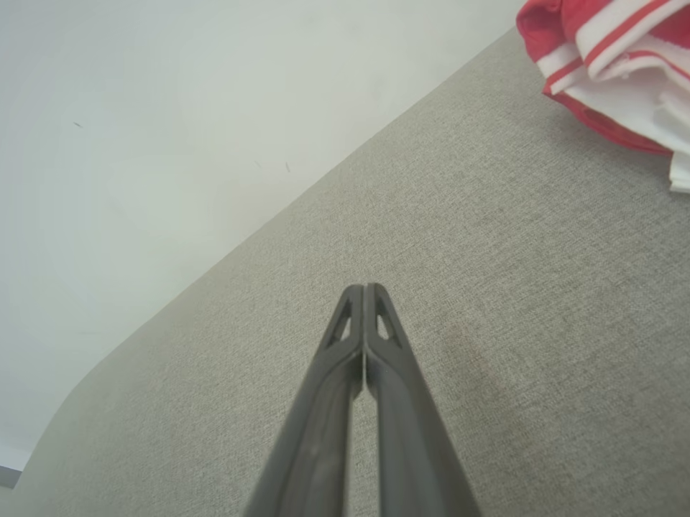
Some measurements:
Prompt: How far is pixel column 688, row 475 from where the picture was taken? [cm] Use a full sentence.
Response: The z-distance from the camera to pixel column 688, row 475 is 8.6cm.

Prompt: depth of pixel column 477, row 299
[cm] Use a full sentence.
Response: In camera coordinates, pixel column 477, row 299 has a depth of 16.8cm.

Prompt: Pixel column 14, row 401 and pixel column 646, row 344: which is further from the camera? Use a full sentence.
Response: As for pixel column 14, row 401 and pixel column 646, row 344, the farther away is pixel column 14, row 401.

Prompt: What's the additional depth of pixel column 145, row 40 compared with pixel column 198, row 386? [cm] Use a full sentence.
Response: From the camera, pixel column 145, row 40 is more distant than pixel column 198, row 386 by 24.7cm.

